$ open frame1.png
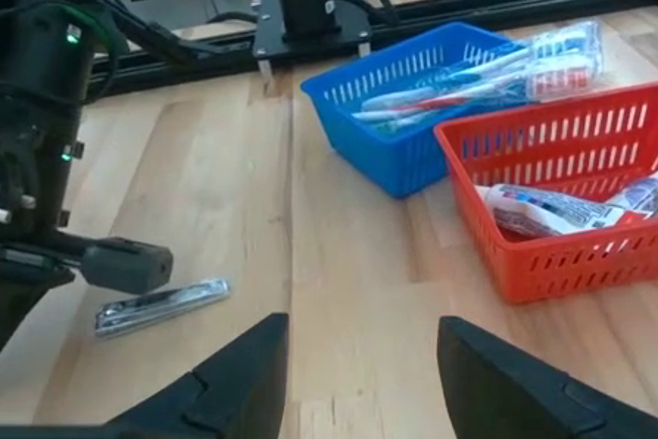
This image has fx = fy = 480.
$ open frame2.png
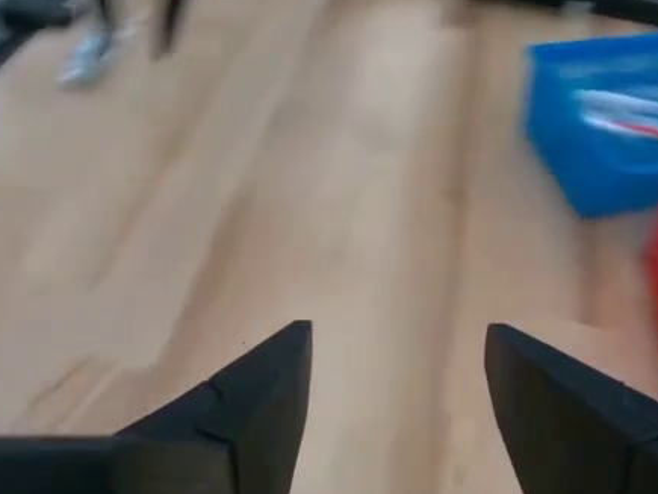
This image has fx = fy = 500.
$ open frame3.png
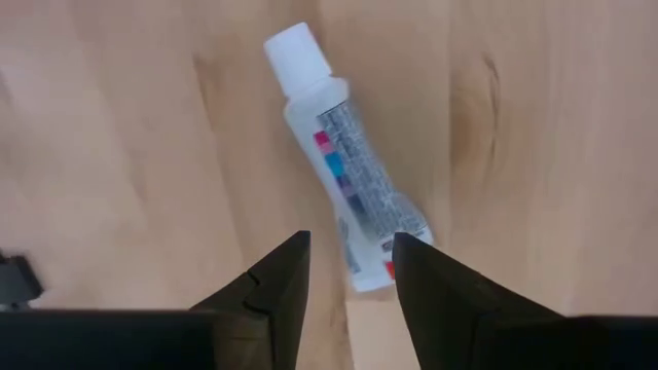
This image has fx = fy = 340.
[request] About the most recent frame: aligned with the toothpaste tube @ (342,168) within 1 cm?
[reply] no
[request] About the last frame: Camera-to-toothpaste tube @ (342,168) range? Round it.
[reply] 11 cm
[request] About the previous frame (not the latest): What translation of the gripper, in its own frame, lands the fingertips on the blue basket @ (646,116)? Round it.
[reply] right by 16 cm, up by 3 cm, forward by 22 cm
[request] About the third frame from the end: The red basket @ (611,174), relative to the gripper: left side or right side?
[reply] right
